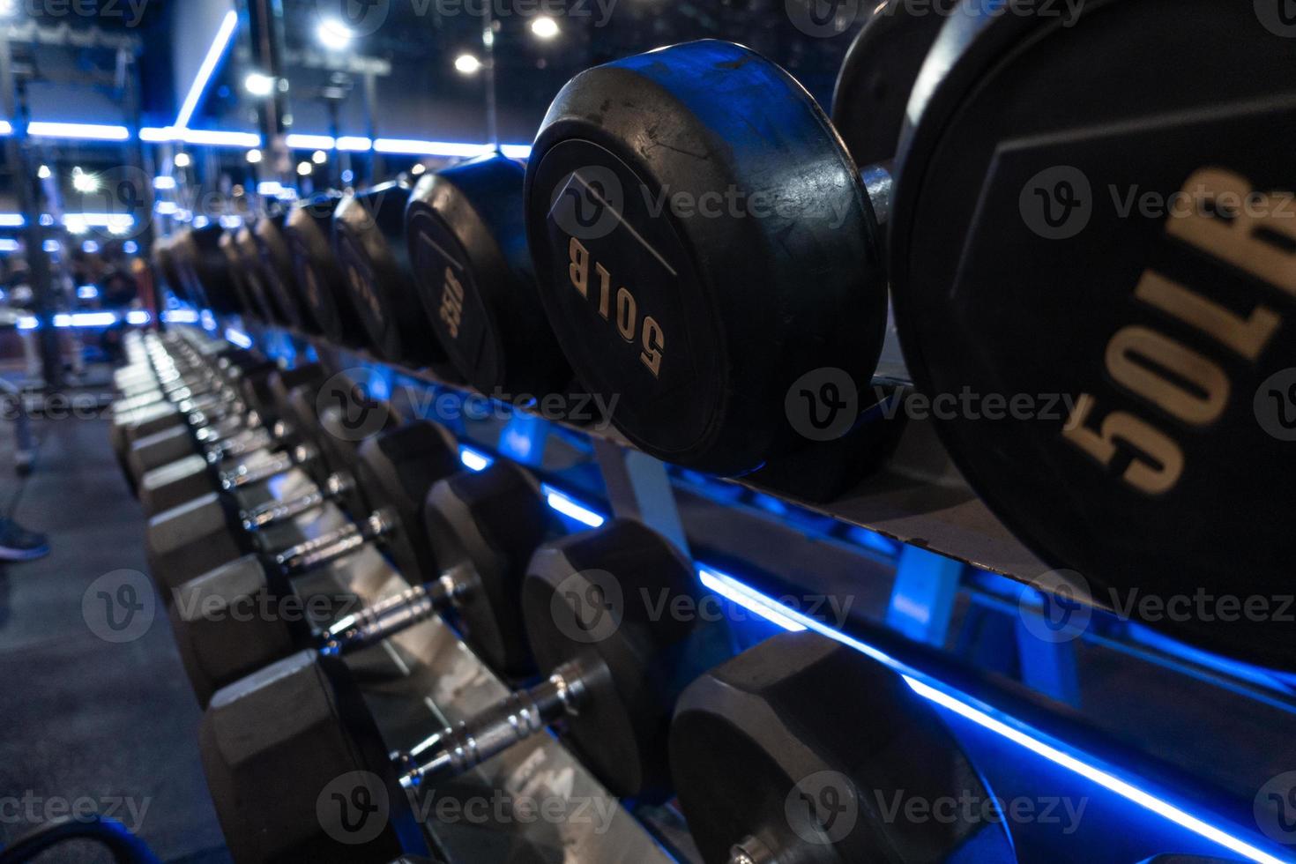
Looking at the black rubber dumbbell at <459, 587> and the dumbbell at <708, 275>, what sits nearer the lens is the dumbbell.
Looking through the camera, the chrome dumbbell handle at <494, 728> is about fifty centimetres away.
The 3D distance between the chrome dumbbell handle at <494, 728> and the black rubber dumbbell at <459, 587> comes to fifteen centimetres.
